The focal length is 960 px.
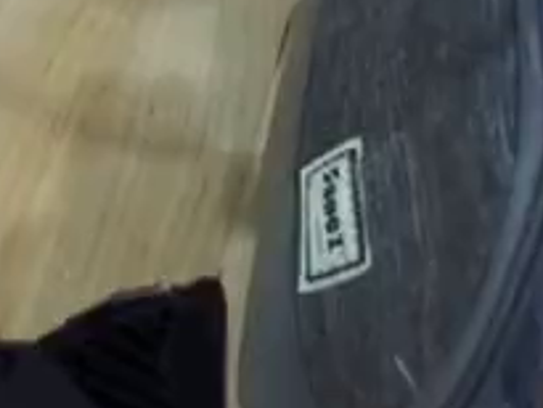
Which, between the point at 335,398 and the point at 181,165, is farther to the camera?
the point at 181,165

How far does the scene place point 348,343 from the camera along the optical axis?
218mm

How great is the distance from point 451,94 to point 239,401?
0.315 feet

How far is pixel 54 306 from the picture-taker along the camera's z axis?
25.5cm

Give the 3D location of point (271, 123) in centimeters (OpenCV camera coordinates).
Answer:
(0.0, -2.5, 30.4)

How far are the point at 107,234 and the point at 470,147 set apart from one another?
0.113 m

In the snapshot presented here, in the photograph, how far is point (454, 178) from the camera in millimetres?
203

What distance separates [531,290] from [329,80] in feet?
0.298

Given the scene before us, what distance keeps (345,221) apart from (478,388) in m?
0.051

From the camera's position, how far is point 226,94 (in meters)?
0.309

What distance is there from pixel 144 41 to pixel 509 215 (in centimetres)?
16.2

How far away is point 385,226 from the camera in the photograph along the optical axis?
218 mm

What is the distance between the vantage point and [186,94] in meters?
0.306

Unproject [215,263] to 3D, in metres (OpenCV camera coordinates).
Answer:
(-0.016, 0.017, 0.272)

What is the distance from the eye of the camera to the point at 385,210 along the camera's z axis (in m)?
0.220

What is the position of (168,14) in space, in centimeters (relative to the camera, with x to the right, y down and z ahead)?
(-3.5, -6.3, 32.4)

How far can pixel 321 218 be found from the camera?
0.771 ft

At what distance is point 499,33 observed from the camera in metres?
0.214

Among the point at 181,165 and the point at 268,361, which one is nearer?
the point at 268,361
